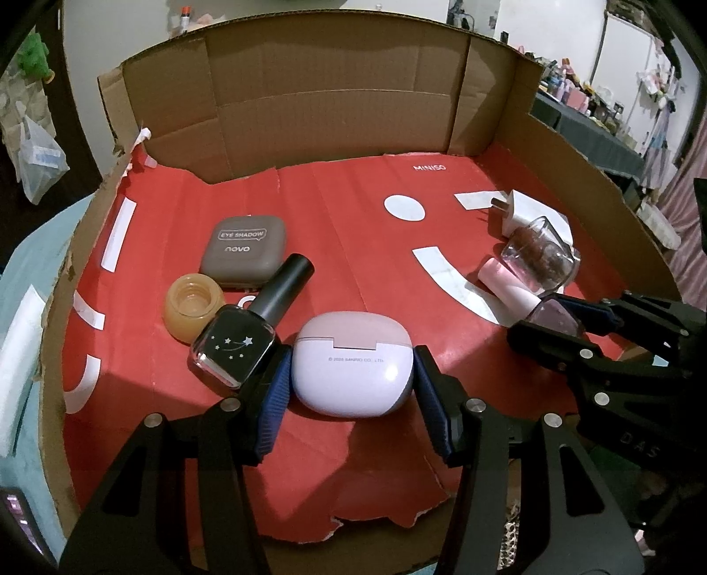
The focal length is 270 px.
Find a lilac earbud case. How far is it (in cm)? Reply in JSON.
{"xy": [353, 367], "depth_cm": 9.8}
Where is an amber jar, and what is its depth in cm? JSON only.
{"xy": [192, 305], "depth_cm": 11.7}
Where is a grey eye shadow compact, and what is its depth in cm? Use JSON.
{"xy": [243, 250], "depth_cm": 14.3}
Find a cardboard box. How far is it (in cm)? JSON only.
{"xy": [336, 111], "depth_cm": 19.4}
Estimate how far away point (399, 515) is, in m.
0.072
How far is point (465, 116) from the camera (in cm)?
21.8
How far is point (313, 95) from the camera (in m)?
0.177
